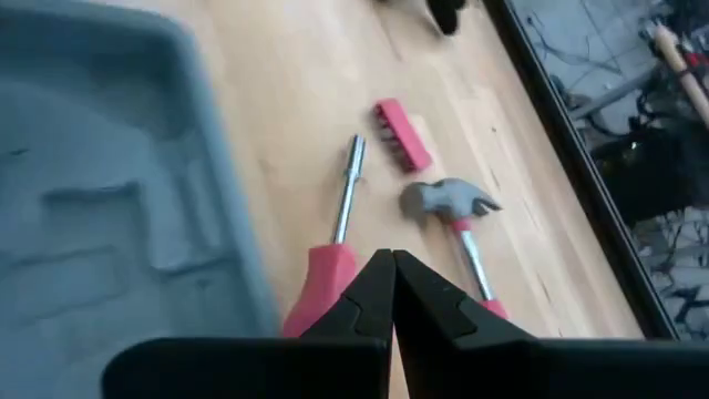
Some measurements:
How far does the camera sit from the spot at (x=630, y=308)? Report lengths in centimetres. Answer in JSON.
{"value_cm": 33.2}

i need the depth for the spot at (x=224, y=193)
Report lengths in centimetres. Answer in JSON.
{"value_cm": 15.1}

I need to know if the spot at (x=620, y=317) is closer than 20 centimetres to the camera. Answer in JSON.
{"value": false}

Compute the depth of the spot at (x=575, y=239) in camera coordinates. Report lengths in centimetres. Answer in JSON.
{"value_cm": 32.1}

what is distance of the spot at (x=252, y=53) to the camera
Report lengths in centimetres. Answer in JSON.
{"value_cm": 19.6}

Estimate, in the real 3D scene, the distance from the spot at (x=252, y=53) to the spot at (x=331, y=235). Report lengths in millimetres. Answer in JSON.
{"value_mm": 109}

